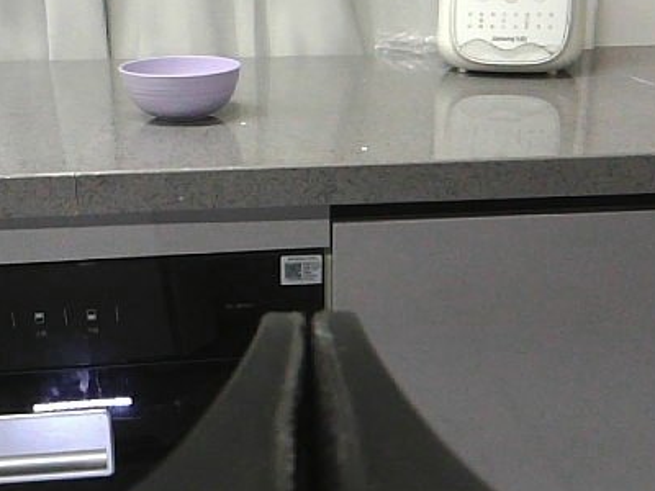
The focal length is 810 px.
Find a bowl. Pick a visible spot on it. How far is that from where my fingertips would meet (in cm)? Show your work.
Where the fingertips would meet: pixel (310, 373), depth ≈ 12.0 cm
Bowl: pixel (171, 87), depth ≈ 84.4 cm
Ahead = object depth - fingertip depth = 84.4 - 12.0 = 72.4 cm
Right of the fingertips ≈ -14.4 cm
Down from the fingertips ≈ -11.5 cm
Distance = √(ahead² + right² + down²) = √(72.4² + (-14.4)² + (-11.5)²) = 74.7 cm
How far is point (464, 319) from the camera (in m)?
0.803
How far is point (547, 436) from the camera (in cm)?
85.4
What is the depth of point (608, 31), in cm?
137.8
